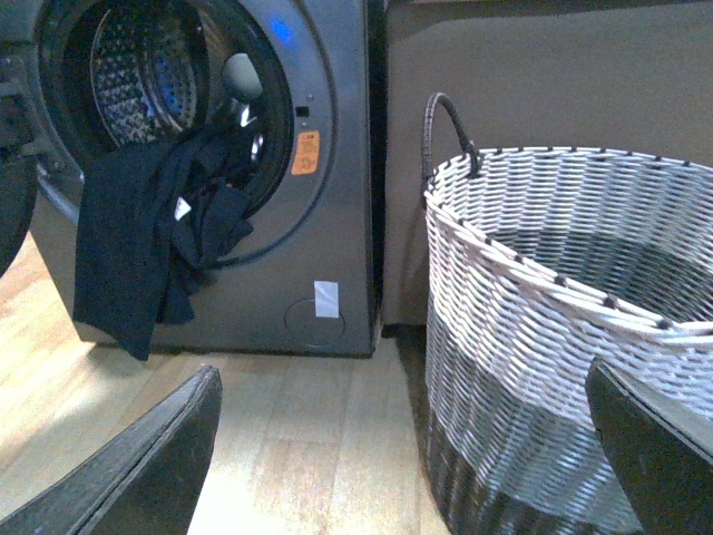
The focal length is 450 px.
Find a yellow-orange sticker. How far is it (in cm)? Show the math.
Pixel: (305, 164)
Edge pixels: (304, 174), (309, 132)
Size in the image = √((309 - 304)² + (174 - 132)²) = 42 px
Actual size ≈ 5.8 cm
Depth = focal length · actual size / size in the image = 450 · 5.8 / 42 = 62.1 cm
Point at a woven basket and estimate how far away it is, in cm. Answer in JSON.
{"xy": [573, 253], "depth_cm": 63.2}
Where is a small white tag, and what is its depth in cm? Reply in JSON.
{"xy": [325, 290], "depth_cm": 71.1}
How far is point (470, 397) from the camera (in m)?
0.434
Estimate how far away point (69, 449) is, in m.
0.692
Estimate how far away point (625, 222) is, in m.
0.595
